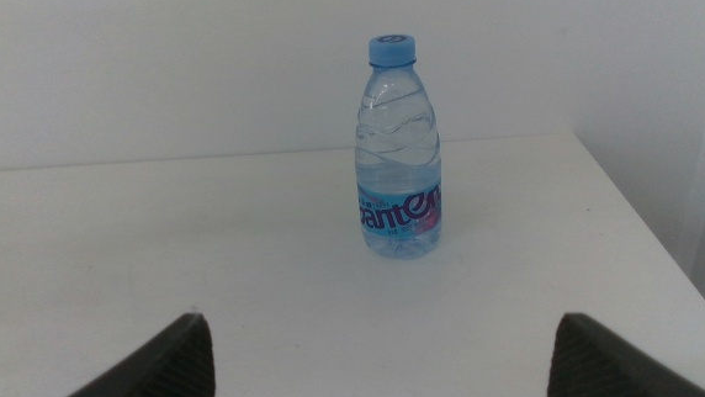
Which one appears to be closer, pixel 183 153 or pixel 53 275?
pixel 53 275

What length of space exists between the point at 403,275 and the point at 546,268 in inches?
4.20

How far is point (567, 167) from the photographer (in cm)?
56.2

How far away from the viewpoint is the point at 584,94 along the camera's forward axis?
613 millimetres

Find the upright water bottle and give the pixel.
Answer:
[398,147]

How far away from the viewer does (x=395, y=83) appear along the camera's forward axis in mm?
381

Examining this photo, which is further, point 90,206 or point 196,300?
point 90,206

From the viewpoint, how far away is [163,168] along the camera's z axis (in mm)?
640

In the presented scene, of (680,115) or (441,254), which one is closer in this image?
(441,254)

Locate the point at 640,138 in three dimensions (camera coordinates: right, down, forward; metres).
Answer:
(0.327, -0.068, 0.639)

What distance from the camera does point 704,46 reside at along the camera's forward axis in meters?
0.582

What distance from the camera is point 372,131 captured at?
394 millimetres

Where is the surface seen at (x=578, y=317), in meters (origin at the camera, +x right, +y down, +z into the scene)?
(0.045, 0.024, 0.111)

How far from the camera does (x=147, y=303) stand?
1.366ft

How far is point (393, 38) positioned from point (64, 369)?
0.308 metres

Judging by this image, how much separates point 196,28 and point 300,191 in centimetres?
20.5

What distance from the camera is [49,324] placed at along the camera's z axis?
1.323ft

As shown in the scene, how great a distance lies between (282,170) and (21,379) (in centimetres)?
32.2
